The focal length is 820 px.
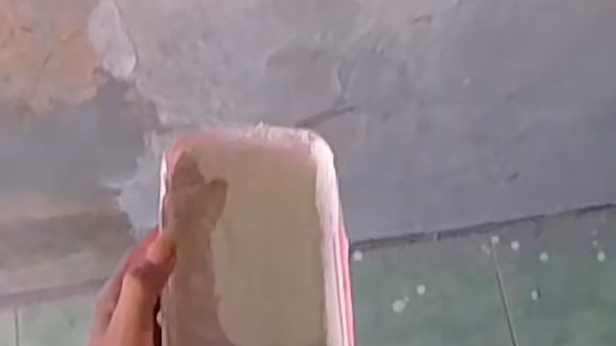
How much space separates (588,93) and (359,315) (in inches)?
24.78

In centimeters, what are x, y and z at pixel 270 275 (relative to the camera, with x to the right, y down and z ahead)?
(-2.5, 6.9, 55.0)

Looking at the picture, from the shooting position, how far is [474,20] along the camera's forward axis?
77.3 centimetres

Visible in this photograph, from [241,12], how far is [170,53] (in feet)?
0.271

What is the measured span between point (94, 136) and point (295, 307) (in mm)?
410

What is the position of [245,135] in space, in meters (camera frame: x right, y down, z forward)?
(-0.040, -0.024, 0.525)

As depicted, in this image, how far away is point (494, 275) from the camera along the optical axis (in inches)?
60.90

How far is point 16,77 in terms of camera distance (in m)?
0.718

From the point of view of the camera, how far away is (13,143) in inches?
33.26

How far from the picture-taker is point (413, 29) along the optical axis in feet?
2.558

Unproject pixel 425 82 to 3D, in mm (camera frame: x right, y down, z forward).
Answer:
(125, -97, 900)

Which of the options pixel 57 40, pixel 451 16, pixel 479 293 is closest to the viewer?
pixel 57 40

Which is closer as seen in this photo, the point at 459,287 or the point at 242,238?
the point at 242,238

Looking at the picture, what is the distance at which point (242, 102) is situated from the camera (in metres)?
0.857

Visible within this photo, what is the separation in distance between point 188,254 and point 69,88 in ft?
0.897

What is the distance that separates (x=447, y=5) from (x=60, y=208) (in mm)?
583

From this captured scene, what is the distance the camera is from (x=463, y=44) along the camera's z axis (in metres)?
0.822

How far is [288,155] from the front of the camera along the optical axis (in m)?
0.539

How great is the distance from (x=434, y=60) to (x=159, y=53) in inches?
11.21

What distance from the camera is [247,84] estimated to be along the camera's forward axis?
822 mm

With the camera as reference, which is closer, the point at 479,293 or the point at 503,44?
the point at 503,44

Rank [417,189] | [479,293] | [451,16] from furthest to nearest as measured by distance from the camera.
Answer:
[479,293], [417,189], [451,16]

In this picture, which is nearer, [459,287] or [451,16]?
[451,16]
